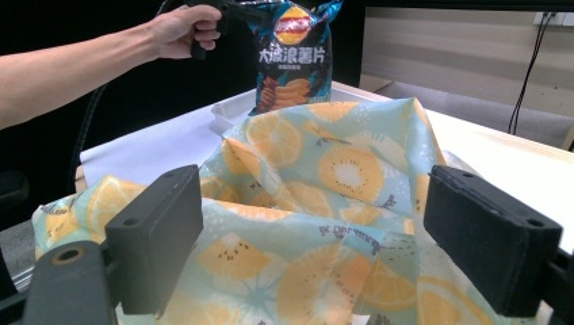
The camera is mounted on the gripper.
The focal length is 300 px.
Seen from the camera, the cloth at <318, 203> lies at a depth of 9in.
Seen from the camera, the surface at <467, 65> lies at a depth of 53in.
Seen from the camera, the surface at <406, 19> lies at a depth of 57in.
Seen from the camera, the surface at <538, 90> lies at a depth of 47in.
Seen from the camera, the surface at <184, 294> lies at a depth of 5in.
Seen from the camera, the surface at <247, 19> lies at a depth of 18in.
